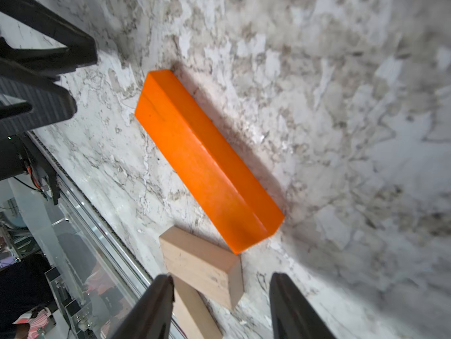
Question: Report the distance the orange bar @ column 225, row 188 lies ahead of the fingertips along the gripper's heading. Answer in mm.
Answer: Close to 18 mm.

